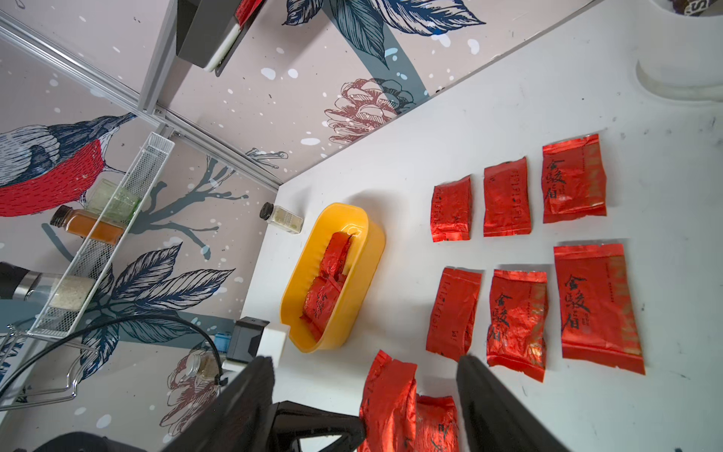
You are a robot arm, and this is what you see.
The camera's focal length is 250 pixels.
Q: Along the approach vector, what's the offset from the TCP to the red foil tea bag at (601, 339)? In inches, please.
A: 3.9
Q: Along the approach vector, what's the offset from the TCP to the yellow plastic storage box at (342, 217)? In inches, please.
A: 15.9
Q: Which way to the red foil tea bag at (601, 339) from the tool tip, left or right?
A: right
Q: The yellow plastic storage box — left of the gripper or not? (yes/no)
A: yes
